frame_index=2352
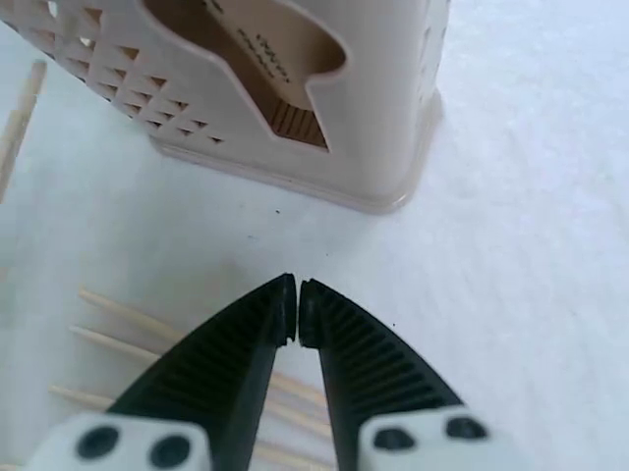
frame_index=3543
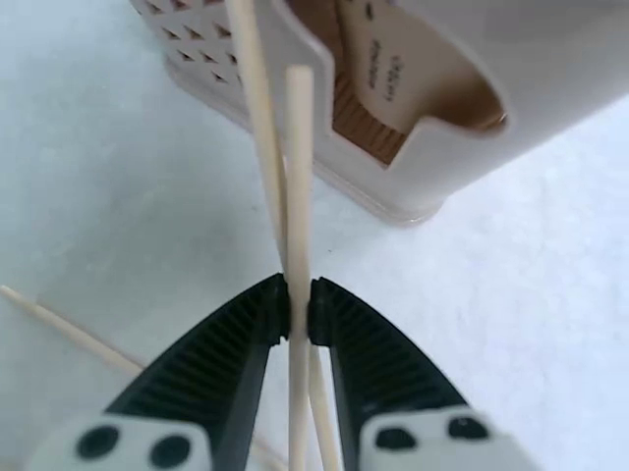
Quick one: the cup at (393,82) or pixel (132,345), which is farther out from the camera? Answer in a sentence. It would be pixel (132,345).
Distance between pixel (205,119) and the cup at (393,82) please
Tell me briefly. Looks like 12.7 cm.
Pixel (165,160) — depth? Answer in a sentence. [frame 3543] It's roughly 20.5 cm from the lens.
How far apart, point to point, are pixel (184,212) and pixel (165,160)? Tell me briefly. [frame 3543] Just about 2.6 cm.
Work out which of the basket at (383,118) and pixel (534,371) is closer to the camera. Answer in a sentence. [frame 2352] The basket at (383,118) is closest.
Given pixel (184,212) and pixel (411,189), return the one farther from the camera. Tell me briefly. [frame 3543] Farther: pixel (184,212)
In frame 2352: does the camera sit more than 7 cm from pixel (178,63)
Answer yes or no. Yes.
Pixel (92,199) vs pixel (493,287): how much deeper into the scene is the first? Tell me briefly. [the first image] 5.6 cm farther.
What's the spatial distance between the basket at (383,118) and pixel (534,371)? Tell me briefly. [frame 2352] Around 12.2 cm, point to point.
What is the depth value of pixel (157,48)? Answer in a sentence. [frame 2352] I'd estimate 12.4 cm.
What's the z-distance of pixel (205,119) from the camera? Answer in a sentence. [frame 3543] Its depth is about 20.6 cm.
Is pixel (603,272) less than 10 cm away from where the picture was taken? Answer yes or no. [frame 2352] No.
